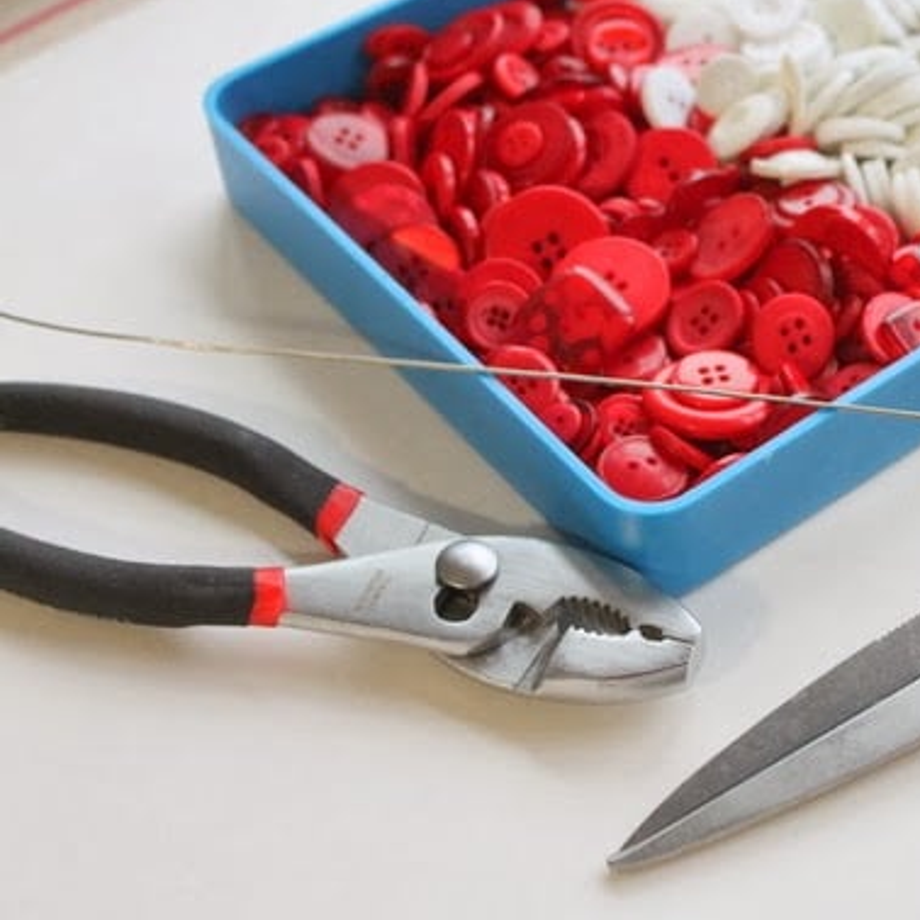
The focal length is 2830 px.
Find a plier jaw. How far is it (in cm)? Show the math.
Position in the image: (507, 614)
Opposite edges: (283, 575), (697, 643)
Apparent span = sqrt((697 - 283)**2 + (643 - 575)**2) = 420 px
True span ~ 7.3 cm
Distance = focal length * true span / apparent span = 2830 * 7.3 / 420 = 49.2 cm
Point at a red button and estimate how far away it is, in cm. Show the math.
Position in the image: (709, 402)
Opposite edges: (643, 397), (763, 400)
Apparent span = sqrt((763 - 643)**2 + (400 - 397)**2) = 120 px
True span ~ 2.2 cm
Distance = focal length * true span / apparent span = 2830 * 2.2 / 120 = 51.9 cm
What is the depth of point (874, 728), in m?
0.484
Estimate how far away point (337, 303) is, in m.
0.568
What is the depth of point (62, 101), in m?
0.614
